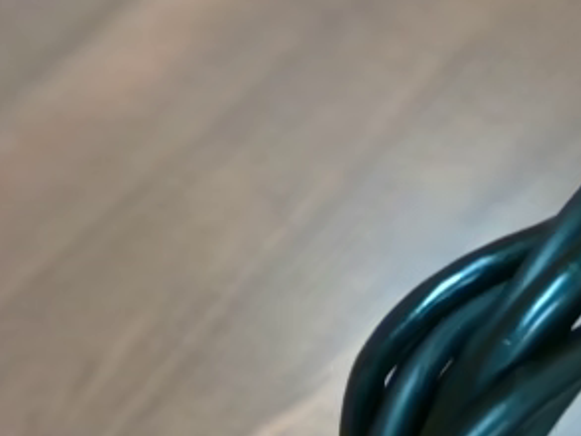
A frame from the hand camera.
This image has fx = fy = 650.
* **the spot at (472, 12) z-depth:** 472 mm.
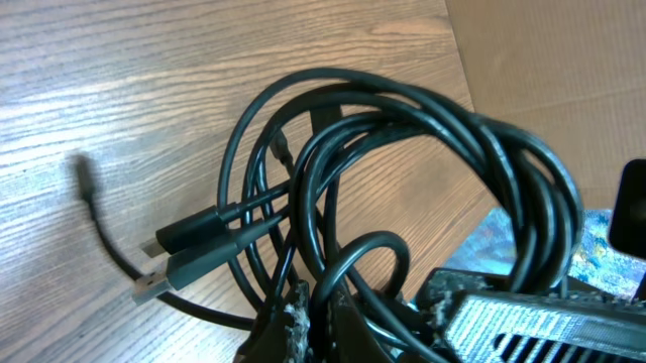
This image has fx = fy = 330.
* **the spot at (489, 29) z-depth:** 639 mm.
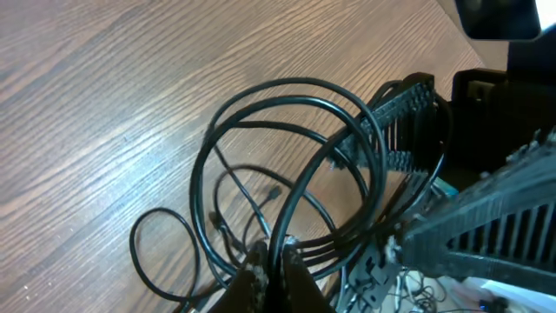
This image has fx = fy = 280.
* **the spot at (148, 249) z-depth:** 338 mm.
